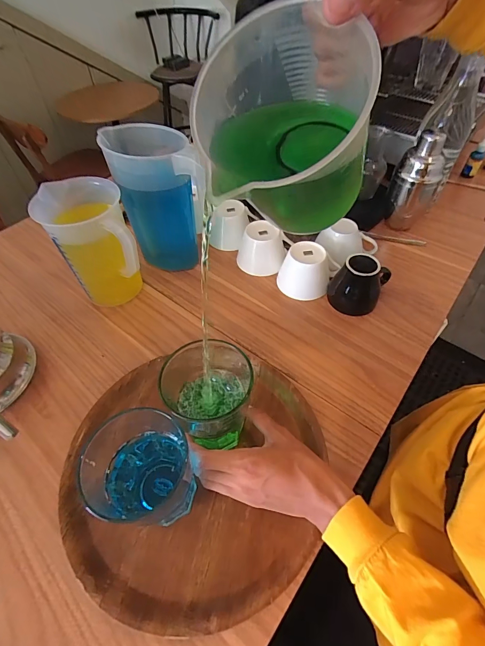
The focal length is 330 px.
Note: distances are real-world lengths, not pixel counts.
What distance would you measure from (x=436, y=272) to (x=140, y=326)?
1.709 ft

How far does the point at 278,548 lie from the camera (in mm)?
329

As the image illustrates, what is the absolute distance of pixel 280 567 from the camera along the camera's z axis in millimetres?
317

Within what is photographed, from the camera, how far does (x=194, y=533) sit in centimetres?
34.2

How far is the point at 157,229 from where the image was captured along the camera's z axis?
0.576m

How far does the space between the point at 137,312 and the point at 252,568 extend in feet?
1.256

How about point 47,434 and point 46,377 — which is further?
point 46,377

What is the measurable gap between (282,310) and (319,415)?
0.179 meters

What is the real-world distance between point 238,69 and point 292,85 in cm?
5.0

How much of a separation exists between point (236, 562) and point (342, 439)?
179 millimetres

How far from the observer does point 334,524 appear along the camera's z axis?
11.63 inches

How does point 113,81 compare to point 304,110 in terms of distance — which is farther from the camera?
point 113,81

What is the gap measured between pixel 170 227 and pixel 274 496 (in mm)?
458

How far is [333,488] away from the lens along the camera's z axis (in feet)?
1.005

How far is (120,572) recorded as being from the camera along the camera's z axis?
322 millimetres

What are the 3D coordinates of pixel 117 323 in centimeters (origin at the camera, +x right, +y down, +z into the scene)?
(-20.0, 0.1, 52.6)

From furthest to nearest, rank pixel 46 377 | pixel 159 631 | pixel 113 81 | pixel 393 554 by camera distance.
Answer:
pixel 113 81 → pixel 46 377 → pixel 159 631 → pixel 393 554

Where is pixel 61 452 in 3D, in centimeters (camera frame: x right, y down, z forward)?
(-22.1, 15.8, 40.0)

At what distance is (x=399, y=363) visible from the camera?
47.0 cm

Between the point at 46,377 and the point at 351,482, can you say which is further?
the point at 46,377

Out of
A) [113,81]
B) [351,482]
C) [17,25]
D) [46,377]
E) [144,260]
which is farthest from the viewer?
[113,81]

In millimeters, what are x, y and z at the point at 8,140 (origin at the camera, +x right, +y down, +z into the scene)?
(-1263, -986, 1777)

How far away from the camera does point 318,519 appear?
1.019 feet
